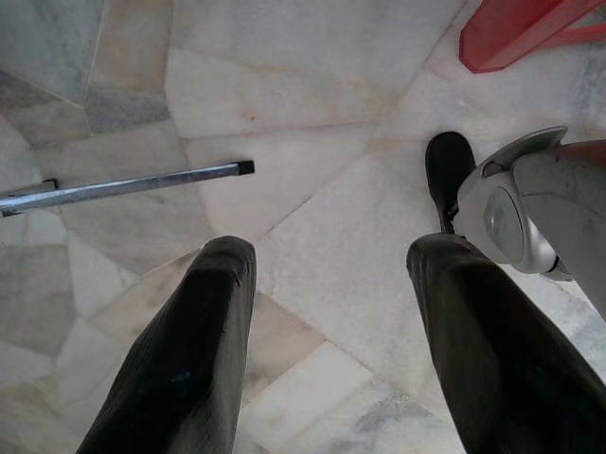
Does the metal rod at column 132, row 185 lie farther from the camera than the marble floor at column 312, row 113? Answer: No
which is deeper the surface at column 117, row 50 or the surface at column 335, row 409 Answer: The surface at column 335, row 409 is the farther one.
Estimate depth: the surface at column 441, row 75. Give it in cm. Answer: 58.0 cm.
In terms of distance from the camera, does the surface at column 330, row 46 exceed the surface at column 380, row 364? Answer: No
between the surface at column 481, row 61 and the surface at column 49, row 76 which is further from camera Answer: The surface at column 49, row 76 is farther.
